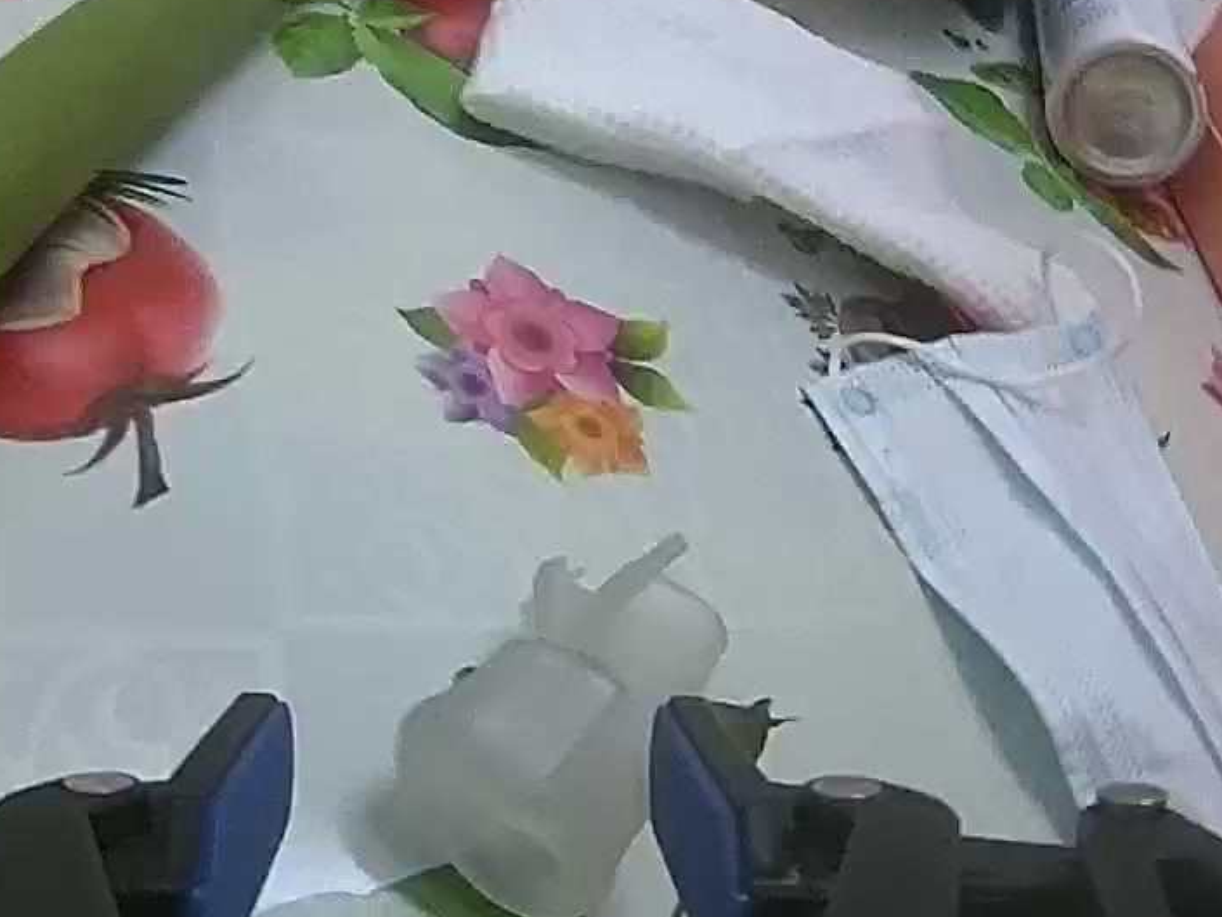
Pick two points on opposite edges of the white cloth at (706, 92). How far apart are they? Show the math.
Physical size ~ 13.3 cm
Edges: (493, 6), (963, 196)
Size in the image = sqrt((963 - 493)**2 + (196 - 6)**2) = 507 px
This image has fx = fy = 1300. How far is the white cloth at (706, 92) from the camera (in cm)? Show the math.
Depth = focal length * physical size / size in the image = 1300 * 13.3 / 507 = 34.1 cm
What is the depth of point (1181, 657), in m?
0.26
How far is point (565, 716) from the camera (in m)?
0.15
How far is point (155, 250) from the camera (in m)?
0.24
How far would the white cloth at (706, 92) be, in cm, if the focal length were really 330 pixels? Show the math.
Depth = focal length * physical size / size in the image = 330 * 13.3 / 507 = 8.7 cm
